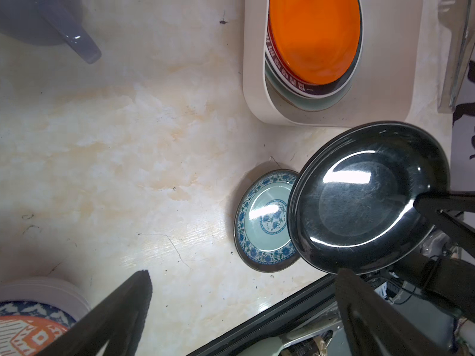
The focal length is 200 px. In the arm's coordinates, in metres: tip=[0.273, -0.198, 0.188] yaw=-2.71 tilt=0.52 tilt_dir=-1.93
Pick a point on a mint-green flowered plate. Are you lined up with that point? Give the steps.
Mint-green flowered plate: at (264, 219)
Going straight down, the gripper lands at: (185, 198)
Gap right in the image: about 0.117 m
Gap up in the image: about -0.042 m
Image right, in the arm's axes = (cos(yaw), sin(yaw)) = (cos(-2.71), sin(-2.71)) = (-0.908, -0.418)
Image up, in the arm's axes = (-sin(yaw), cos(yaw)) = (0.418, -0.908)
Move = gap right * image right + gap up * image up = 0.117 * (-0.908, -0.418) + (-0.042) * (0.418, -0.908) = (-0.124, -0.011) m
New position = tip + move = (0.273, -0.198) + (-0.124, -0.011) = (0.149, -0.209) m
Distance to move = sqrt((-0.124)^2 + (-0.011)^2) = 0.124 m
Lined up (within 0.02 m)? 0.124 >= 0.02, so no
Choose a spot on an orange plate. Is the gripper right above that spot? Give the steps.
Orange plate: at (314, 37)
Going straight down, the gripper lands at: (185, 198)
Gap right in the image: about 0.169 m
Gap up in the image: about 0.198 m
Image right, in the arm's axes = (cos(yaw), sin(yaw)) = (cos(-2.71), sin(-2.71)) = (-0.908, -0.418)
Image up, in the arm's axes = (-sin(yaw), cos(yaw)) = (0.418, -0.908)
Move = gap right * image right + gap up * image up = 0.169 * (-0.908, -0.418) + 0.198 * (0.418, -0.908) = (-0.071, -0.250) m
New position = tip + move = (0.273, -0.198) + (-0.071, -0.250) = (0.202, -0.448) m
Distance to move = sqrt((-0.071)^2 + (-0.250)^2) = 0.260 m
Lined up (within 0.02 m)? 0.260 >= 0.02, so no
